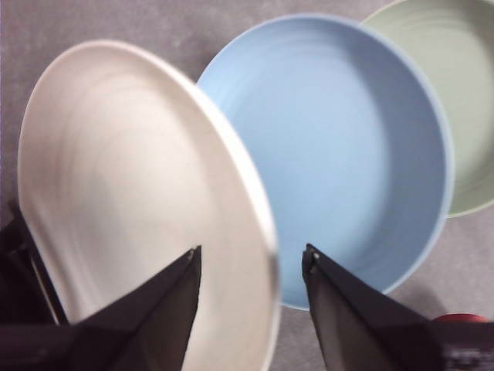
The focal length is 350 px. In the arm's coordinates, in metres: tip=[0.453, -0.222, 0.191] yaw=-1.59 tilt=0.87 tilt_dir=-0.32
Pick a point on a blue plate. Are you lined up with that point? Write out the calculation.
Blue plate: at (340, 155)
Where the gripper would land if lowered straight down: (237, 269)
Gap right in the picture ~ 0.084 m
Gap up in the picture ~ 0.095 m
Picture right, in the arm's axes = (cos(yaw), sin(yaw)) = (cos(-1.59), sin(-1.59)) = (-0.019, -1.000)
Picture up, in the arm's axes = (-sin(yaw), cos(yaw)) = (1.000, -0.019)
Move = gap right * picture right + gap up * picture up = 0.084 * (-0.019, -1.000) + 0.095 * (1.000, -0.019) = (0.093, -0.086) m
New position = tip + move = (0.453, -0.222) + (0.093, -0.086) = (0.546, -0.308) m
Distance to move = sqrt(0.093**2 + (-0.086)**2) = 0.127 m
Lined up (within 0.02 m)? 0.127 >= 0.02, so no
